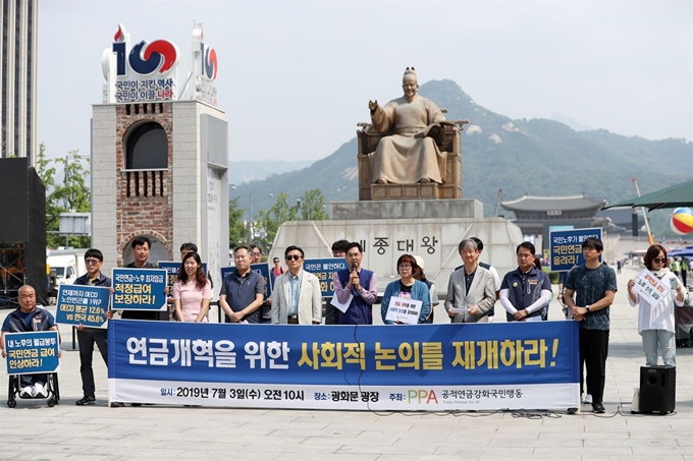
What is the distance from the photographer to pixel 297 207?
66312mm

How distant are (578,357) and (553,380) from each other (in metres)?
0.29

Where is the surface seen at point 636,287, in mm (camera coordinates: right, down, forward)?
(2546, 501, 8781)

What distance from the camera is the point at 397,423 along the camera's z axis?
27.1 feet

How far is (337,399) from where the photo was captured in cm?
885

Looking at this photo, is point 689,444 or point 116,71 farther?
point 116,71

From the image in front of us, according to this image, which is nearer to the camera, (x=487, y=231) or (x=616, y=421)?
(x=616, y=421)

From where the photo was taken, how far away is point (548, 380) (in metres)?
8.62

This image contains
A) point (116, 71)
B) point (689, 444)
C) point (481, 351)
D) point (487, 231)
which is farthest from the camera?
point (116, 71)

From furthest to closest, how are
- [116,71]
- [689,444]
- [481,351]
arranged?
1. [116,71]
2. [481,351]
3. [689,444]

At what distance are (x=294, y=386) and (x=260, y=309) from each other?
3.64ft

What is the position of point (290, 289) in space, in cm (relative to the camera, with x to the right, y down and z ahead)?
(-52, 56, 940)

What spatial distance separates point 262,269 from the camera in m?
12.7

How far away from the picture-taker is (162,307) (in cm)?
984

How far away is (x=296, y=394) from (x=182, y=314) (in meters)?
1.40

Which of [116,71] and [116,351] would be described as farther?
[116,71]

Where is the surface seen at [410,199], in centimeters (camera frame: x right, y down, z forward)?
(124, -60, 1947)

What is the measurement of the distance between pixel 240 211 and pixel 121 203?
105 ft

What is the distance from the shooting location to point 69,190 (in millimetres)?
48469

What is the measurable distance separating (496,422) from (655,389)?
1.38 m

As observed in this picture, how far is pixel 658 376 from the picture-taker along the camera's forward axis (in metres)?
8.38

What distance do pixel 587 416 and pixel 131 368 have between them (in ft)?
13.5

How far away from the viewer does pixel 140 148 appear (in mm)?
30297
